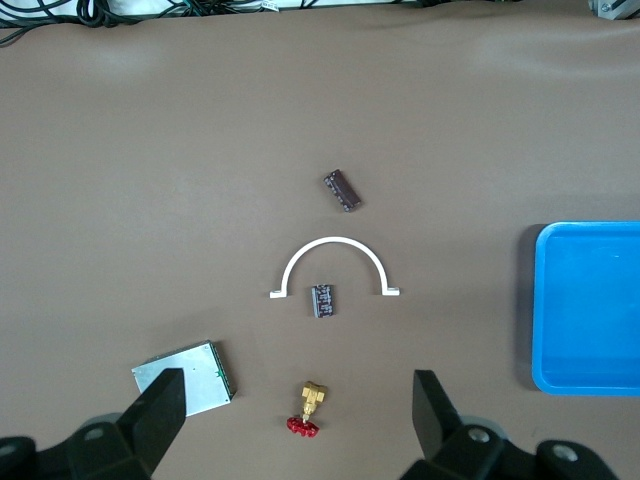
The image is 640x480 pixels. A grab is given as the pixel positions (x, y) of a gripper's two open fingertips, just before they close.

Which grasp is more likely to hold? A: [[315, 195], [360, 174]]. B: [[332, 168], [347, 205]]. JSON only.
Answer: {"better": "A", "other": "finger_hits_object"}

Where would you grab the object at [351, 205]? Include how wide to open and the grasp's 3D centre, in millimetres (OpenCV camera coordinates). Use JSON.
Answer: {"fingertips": [[330, 200], [354, 181]], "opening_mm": 47, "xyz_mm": [30, -82, 602]}

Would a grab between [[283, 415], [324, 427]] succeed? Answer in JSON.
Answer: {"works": true}

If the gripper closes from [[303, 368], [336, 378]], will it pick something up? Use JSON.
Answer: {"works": false, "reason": "misses"}

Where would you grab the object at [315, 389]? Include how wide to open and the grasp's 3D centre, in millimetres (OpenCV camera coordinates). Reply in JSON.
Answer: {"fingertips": [[297, 402], [320, 410]], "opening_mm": 39, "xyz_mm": [-23, 259, 617]}

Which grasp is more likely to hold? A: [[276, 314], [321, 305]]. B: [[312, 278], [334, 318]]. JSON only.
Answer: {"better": "B", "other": "finger_hits_object"}

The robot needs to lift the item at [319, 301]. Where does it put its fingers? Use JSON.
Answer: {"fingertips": [[307, 300], [337, 298]]}

